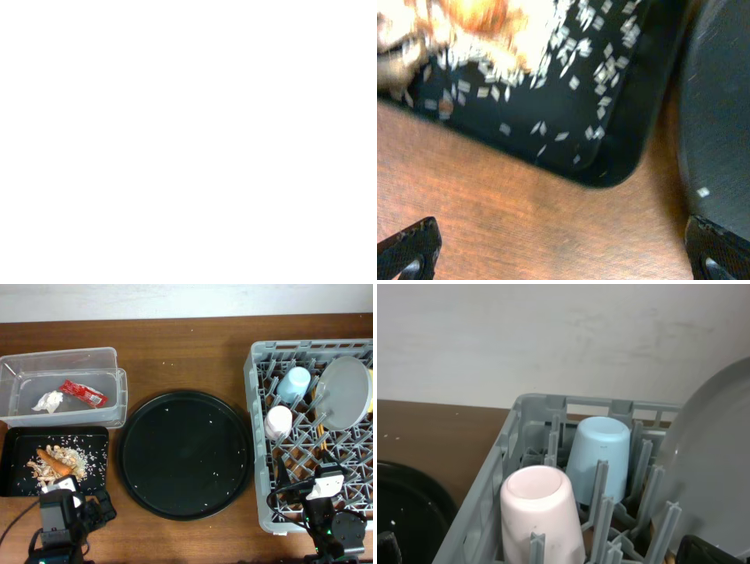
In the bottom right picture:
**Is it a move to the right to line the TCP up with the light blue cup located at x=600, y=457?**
yes

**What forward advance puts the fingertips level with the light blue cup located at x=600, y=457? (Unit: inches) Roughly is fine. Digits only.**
8

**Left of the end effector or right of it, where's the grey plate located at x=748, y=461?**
right

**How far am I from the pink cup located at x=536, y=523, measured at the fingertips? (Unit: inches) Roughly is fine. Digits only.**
5

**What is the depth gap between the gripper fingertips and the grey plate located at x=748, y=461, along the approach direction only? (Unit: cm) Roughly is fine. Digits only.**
14

